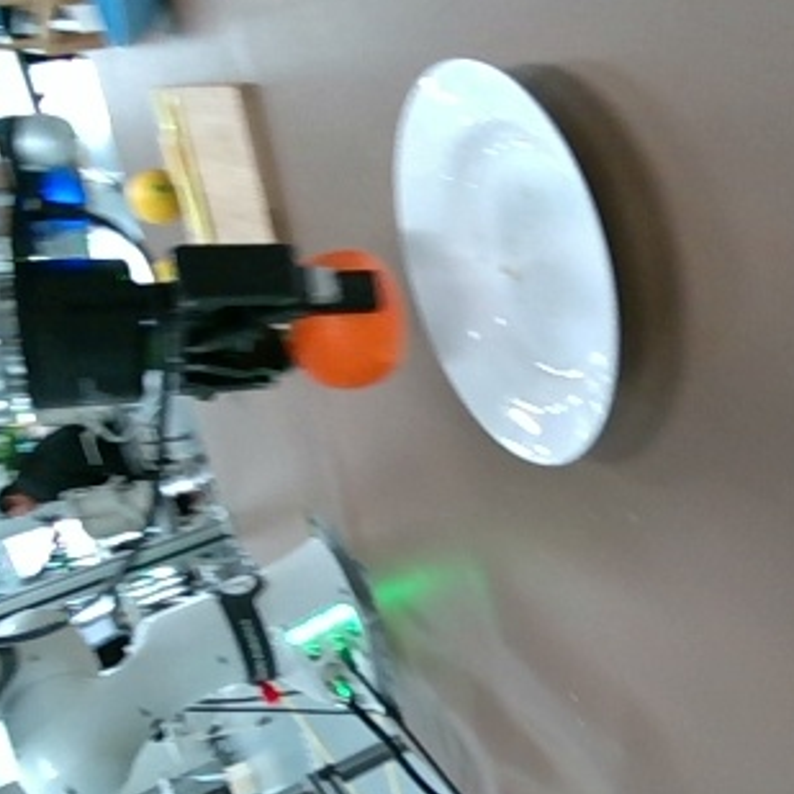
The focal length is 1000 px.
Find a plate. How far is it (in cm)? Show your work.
Location: (510, 260)
Edge pixels: (463, 59), (553, 466)
Size in the image = √((553 − 463)² + (466 − 59)²) = 417 px
Actual size ≈ 22.1 cm
Distance = focal length × actual size / size in the image = 1000 × 22.1 / 417 = 53.0 cm
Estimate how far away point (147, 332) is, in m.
0.526
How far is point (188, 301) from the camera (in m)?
0.520
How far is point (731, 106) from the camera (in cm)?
40.2
